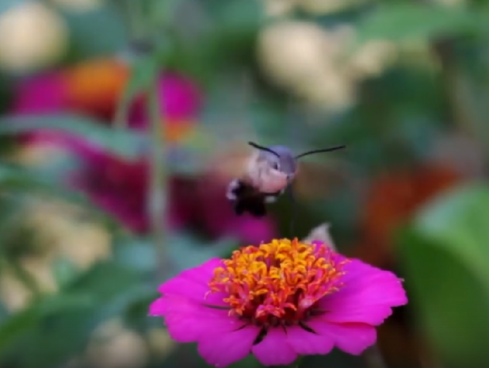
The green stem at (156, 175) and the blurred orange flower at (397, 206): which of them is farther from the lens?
Looks like the blurred orange flower.
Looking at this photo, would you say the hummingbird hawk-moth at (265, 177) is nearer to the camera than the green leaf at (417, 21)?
yep
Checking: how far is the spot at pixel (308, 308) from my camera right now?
The depth is 0.323 m.
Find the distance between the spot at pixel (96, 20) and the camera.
Depth: 0.625 m.
